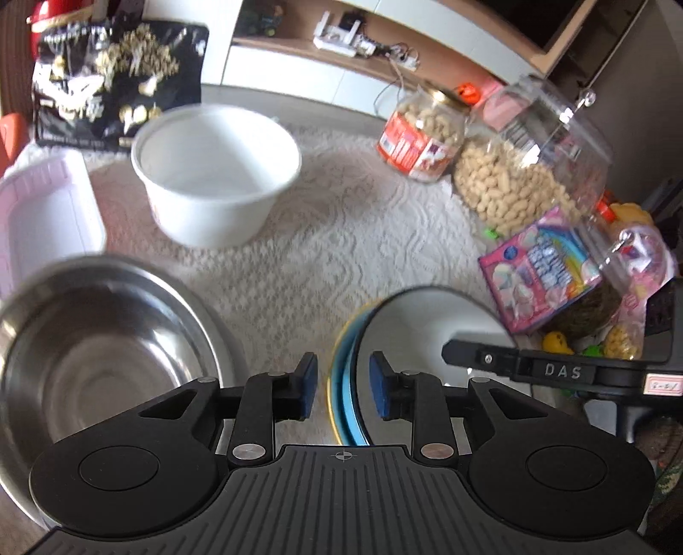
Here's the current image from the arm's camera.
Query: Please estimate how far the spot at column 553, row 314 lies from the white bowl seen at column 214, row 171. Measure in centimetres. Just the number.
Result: 42.6
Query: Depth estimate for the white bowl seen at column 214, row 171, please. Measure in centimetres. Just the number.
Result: 31.3
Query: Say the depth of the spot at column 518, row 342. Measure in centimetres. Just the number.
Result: 35.1
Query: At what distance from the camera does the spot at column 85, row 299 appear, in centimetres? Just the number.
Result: 16.2
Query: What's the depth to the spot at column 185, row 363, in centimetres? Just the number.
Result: 19.7
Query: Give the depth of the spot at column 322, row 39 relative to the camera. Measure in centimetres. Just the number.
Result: 135.5
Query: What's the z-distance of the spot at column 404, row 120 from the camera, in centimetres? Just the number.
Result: 42.4
